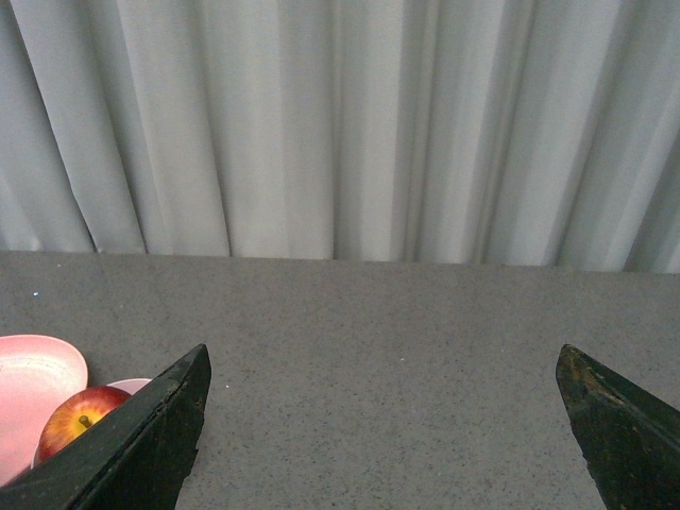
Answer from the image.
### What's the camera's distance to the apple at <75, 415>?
Approximately 32 centimeters.

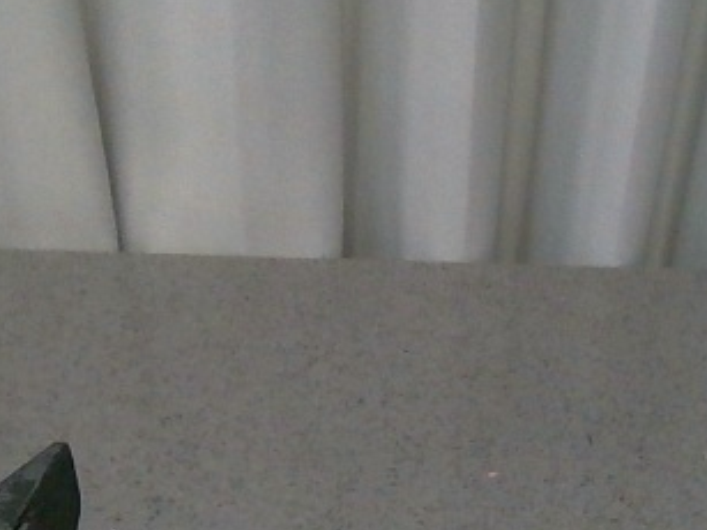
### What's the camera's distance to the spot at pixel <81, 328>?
Approximately 62 centimeters.

